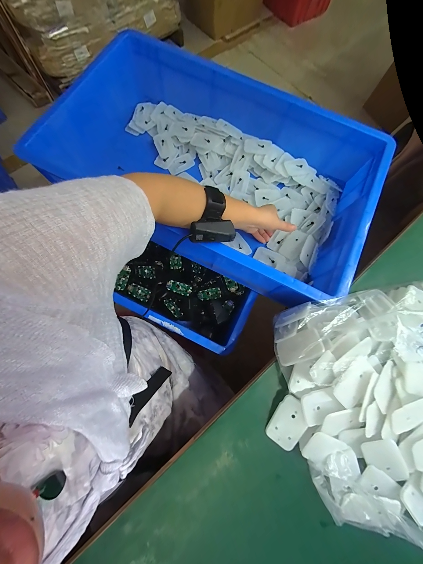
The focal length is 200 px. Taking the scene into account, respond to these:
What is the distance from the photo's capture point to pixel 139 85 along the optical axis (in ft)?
1.61

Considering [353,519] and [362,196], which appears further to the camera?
[362,196]

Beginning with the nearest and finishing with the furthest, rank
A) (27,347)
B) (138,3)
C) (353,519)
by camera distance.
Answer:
(27,347) < (353,519) < (138,3)

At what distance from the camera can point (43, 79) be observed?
3.771 feet

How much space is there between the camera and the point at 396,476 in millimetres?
274

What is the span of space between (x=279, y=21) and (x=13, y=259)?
214.2 cm

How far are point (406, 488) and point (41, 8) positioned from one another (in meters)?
1.87

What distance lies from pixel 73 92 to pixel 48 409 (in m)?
0.55

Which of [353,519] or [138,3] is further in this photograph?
[138,3]

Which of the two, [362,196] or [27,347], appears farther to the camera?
[362,196]

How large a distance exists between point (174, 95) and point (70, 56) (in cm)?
102.9

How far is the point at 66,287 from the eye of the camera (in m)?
0.15

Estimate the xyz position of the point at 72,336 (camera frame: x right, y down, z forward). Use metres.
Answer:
(-0.111, 0.043, 0.162)

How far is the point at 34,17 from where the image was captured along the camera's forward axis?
89.6cm

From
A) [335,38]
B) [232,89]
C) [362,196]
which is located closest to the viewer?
[362,196]

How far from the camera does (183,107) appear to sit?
21.84 inches

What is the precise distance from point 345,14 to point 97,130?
6.864ft

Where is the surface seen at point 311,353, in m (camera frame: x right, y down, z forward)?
(0.144, 0.102, 0.294)

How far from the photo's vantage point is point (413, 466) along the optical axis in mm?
269

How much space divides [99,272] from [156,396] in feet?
0.89

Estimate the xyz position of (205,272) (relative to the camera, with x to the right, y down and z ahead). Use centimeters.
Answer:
(-1.5, -2.6, 53.7)

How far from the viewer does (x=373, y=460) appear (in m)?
0.28

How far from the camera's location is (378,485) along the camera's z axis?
274 millimetres
